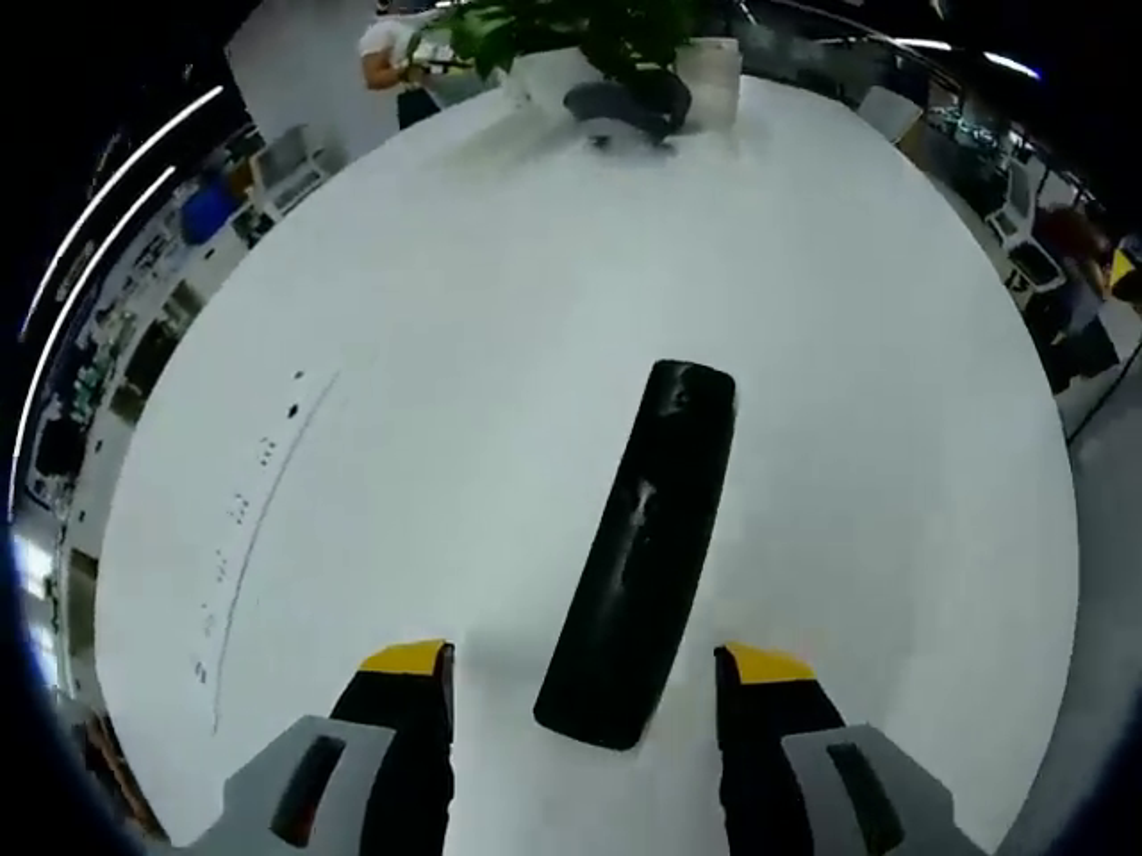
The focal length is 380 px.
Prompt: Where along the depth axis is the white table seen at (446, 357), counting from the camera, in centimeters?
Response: 20 cm

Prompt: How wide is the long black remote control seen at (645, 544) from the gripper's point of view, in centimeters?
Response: 4 cm

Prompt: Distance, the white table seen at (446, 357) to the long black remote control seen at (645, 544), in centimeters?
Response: 15 cm

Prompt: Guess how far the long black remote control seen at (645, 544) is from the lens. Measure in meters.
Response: 0.13 m

